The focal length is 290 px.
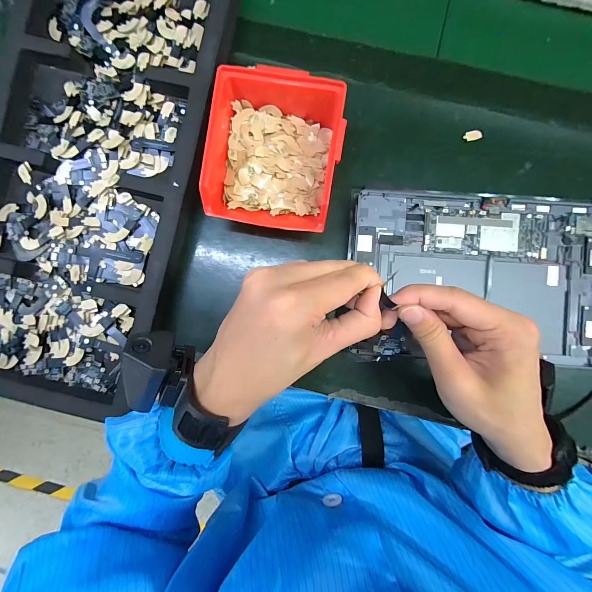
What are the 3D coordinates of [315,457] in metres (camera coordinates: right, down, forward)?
(0.026, 0.214, 0.384)

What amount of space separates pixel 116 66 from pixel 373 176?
30.2 centimetres

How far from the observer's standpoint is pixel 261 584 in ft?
0.65

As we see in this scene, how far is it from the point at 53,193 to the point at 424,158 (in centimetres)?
40.8

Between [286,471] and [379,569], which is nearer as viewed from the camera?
[379,569]

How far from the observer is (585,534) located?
0.21 meters

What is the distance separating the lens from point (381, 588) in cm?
19.9

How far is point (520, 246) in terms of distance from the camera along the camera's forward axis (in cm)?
29.7

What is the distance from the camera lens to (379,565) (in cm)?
21.4

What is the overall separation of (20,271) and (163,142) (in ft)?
0.67

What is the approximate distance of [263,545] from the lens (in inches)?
8.95

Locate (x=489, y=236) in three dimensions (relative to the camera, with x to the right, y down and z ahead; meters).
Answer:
(0.198, -0.060, 0.295)

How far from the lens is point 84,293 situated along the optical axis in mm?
308

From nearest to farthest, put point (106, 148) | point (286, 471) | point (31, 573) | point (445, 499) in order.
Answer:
point (31, 573), point (445, 499), point (106, 148), point (286, 471)

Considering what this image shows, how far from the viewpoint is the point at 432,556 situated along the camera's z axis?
238 mm

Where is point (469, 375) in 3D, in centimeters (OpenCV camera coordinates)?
(11.6, 5.3, 19.3)

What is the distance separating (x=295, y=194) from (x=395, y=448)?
347mm

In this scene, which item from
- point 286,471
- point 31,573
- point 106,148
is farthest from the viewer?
point 286,471

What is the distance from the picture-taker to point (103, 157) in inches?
12.17

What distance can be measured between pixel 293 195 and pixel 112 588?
0.35 m

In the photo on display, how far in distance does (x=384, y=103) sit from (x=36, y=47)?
0.37 meters

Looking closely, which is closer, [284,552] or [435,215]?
[284,552]

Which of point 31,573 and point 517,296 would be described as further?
point 517,296
